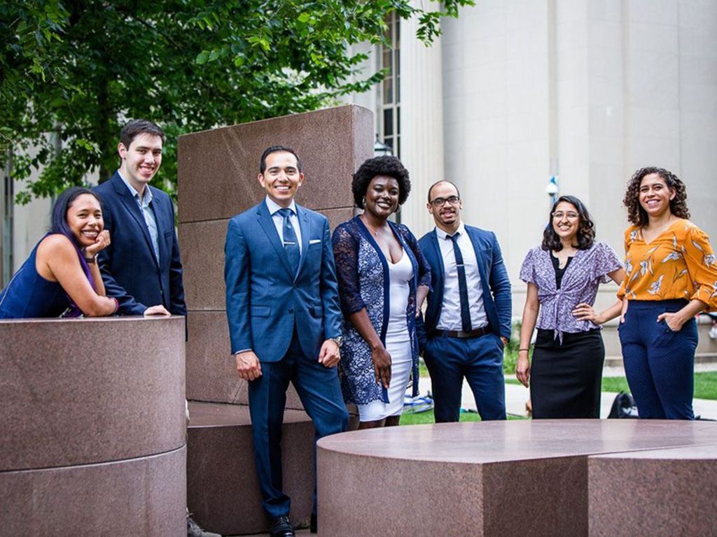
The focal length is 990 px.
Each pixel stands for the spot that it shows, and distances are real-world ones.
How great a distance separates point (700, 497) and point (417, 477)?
1060mm

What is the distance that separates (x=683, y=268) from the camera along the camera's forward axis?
626 centimetres

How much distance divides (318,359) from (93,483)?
1.65 m

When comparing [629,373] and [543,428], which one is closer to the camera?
[543,428]

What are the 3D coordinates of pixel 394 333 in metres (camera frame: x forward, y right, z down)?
(6.12, 0.22, 0.40)

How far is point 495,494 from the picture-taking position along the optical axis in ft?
12.5

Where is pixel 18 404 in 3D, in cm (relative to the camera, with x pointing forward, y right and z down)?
(438, -149, 60)

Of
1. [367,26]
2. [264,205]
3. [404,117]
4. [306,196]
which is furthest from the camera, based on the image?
[404,117]

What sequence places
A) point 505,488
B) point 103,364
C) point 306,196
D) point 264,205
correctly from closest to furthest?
point 505,488 → point 103,364 → point 264,205 → point 306,196

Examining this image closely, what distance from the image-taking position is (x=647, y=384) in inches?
249

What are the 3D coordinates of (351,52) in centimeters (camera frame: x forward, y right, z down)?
(2947, -20, -642)

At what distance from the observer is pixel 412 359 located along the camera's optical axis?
626 cm

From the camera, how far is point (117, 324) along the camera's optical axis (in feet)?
15.1

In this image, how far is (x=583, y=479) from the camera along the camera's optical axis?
4.03m

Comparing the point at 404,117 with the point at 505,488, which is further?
the point at 404,117

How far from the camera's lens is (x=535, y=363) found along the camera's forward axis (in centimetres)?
699

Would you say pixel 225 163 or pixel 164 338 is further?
pixel 225 163

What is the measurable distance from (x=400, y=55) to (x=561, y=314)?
2292cm

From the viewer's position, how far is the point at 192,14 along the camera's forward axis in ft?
36.8

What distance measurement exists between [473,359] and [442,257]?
70 centimetres

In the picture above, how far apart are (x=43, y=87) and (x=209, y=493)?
7247 millimetres

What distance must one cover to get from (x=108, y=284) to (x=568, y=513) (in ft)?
9.39

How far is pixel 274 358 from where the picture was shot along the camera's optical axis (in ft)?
18.7
